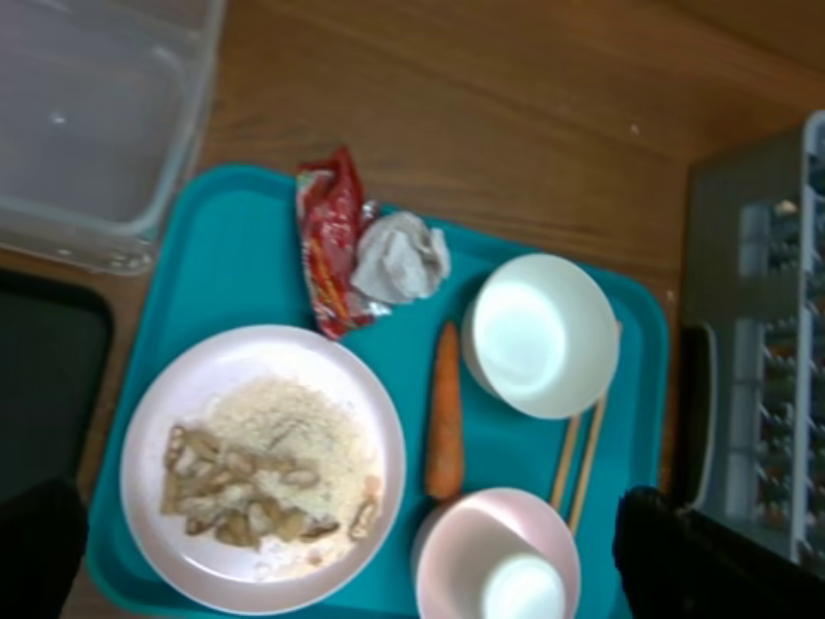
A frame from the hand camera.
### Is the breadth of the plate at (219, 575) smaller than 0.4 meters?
Yes

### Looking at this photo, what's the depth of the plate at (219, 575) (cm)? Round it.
36 centimeters

